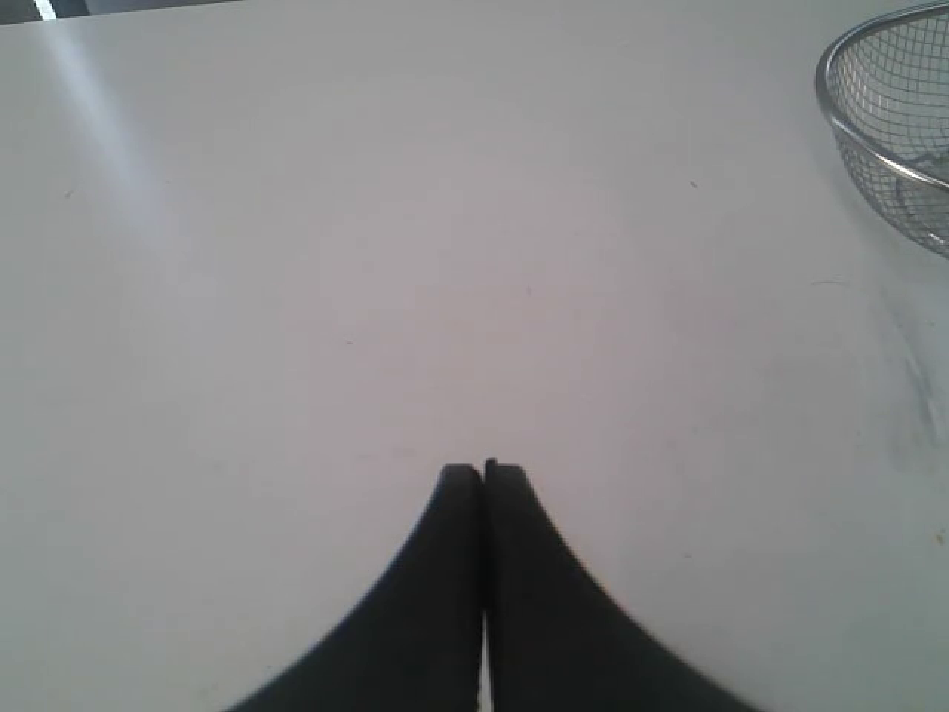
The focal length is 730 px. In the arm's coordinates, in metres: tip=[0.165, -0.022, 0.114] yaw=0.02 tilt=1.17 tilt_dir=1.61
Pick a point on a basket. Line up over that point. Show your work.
Basket: pixel (881, 85)
Going straight down, the gripper lands: below the picture
Error right in the picture ~ 0.217 m
Error up in the picture ~ 0.316 m
Picture right, in the arm's axes = (cos(yaw), sin(yaw)) = (cos(0.02), sin(0.02)) = (1.000, 0.020)
Picture up, in the arm's axes = (-sin(yaw), cos(yaw)) = (-0.020, 1.000)
Move = error right * picture right + error up * picture up = 0.217 * (1.000, 0.020) + 0.316 * (-0.020, 1.000) = (0.211, 0.320) m
Target = tip + move = (0.165, -0.022) + (0.211, 0.320) = (0.376, 0.298) m
Length of the move = sqrt(0.211**2 + 0.320**2) = 0.383 m
Lined up before moving (within 0.02 m)? 0.383 >= 0.02, so no
